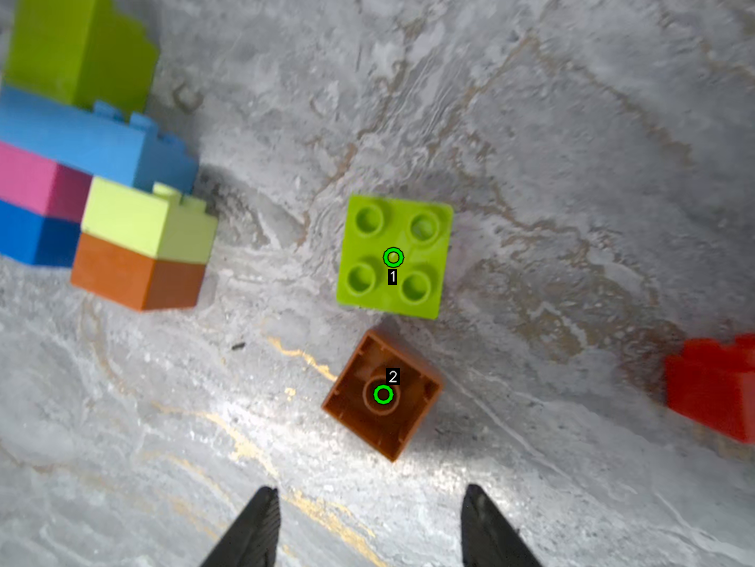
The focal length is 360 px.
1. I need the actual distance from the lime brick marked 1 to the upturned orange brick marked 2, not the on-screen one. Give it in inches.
roughly 2.0 inches
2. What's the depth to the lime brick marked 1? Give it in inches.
roughly 4.1 inches
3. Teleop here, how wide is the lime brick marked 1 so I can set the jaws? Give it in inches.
roughly 1.2 inches
